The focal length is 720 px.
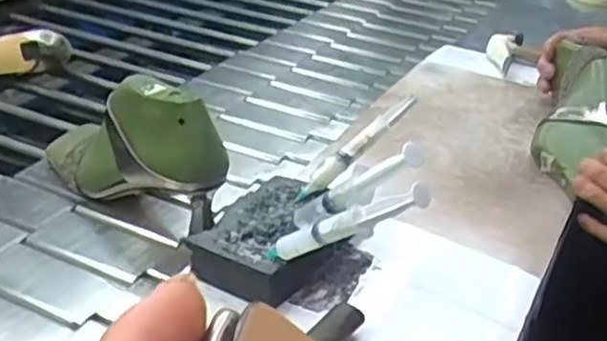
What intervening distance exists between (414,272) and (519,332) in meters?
0.093

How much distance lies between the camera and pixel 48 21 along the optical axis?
47.83 inches

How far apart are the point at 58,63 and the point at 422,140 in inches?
20.45

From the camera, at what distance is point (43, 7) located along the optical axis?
4.201 ft

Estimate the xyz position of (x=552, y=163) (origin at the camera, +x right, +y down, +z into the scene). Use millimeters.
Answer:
(250, -7, 710)

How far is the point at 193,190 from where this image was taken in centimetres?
65.7

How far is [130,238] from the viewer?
0.698 metres

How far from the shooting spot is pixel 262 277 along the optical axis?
0.512 metres

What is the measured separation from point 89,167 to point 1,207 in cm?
9.4

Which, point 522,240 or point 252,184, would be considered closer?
point 522,240

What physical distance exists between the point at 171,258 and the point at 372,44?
681mm

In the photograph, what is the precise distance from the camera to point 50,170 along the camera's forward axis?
2.580 ft

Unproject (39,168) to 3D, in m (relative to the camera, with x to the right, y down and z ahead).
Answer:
(-0.281, -0.001, 0.791)

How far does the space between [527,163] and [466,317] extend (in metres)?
0.261

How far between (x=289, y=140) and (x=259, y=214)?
33.3 centimetres

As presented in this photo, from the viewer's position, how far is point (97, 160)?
0.708 m

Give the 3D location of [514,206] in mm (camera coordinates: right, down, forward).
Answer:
(200, 34, 668)

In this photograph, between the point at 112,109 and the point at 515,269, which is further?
the point at 112,109

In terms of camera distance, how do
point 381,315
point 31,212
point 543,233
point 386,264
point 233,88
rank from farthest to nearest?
point 233,88, point 31,212, point 543,233, point 386,264, point 381,315

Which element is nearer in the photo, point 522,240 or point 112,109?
point 522,240

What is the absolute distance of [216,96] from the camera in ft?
3.265

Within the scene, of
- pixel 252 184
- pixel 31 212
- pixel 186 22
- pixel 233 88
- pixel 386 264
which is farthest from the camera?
pixel 186 22

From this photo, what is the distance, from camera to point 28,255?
0.660 meters
